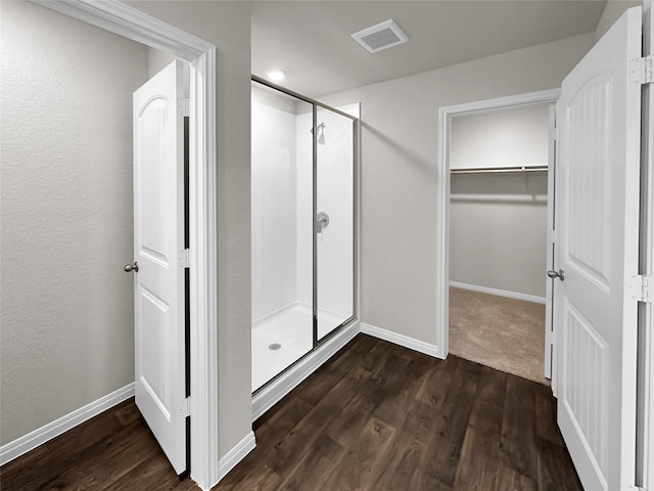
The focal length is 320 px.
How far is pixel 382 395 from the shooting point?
2260mm

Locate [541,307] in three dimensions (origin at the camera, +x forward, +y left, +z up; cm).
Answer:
(397, -266, -77)

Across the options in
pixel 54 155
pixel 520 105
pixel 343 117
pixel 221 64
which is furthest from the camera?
pixel 343 117

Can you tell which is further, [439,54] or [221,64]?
[439,54]

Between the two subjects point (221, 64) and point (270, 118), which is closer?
point (221, 64)

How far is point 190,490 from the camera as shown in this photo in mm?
1500

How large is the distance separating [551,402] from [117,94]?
348cm

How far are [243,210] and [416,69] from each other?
6.46ft

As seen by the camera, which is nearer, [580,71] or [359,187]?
[580,71]

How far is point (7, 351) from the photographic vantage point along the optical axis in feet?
5.49

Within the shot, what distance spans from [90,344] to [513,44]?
3419mm

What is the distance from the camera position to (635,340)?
43.5 inches

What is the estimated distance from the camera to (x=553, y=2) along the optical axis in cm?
172

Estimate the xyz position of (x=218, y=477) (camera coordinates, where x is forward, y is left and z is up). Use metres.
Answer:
(1.55, 0.53, -1.12)

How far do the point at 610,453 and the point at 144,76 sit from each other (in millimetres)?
3151

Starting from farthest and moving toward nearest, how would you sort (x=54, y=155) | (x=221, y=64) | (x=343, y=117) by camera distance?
(x=343, y=117) > (x=54, y=155) > (x=221, y=64)

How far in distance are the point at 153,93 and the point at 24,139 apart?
728 millimetres

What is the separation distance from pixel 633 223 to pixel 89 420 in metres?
2.92

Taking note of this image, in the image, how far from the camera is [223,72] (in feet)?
4.91

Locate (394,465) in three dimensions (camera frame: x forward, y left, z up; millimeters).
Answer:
(1655, -352, -1141)

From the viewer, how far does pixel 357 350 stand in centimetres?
291

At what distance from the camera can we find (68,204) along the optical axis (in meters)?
1.86

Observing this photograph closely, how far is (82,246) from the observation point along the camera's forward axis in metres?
1.93
